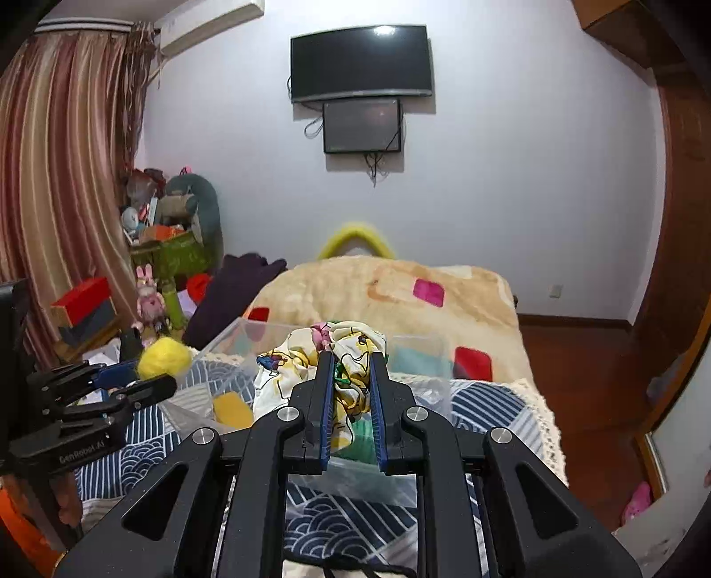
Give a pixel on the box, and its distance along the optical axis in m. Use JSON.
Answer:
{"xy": [427, 356], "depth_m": 0.285}

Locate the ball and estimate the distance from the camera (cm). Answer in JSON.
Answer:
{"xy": [162, 358], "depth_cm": 16.5}

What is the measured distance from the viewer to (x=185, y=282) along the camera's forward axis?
115.8cm

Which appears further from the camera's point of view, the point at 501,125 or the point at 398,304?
the point at 501,125

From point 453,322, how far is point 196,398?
554mm

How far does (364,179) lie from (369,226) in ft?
0.858

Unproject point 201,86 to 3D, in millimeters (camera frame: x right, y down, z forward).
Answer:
(-970, -1381, 1228)

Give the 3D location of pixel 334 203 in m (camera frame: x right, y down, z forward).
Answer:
(-0.073, -0.505, 1.465)

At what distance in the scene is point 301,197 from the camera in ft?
4.863

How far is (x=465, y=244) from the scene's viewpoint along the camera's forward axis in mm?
1404

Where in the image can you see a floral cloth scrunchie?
[311, 356]

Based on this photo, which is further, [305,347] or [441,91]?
[441,91]

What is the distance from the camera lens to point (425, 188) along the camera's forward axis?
1.317 m

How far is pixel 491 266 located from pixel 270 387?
1.567 m

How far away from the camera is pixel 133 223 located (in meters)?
1.402

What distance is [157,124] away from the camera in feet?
4.549

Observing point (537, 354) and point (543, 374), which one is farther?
point (537, 354)

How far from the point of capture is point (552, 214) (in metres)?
1.187

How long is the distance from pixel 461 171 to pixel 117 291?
85.57 inches

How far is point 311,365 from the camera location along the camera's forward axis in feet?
0.468
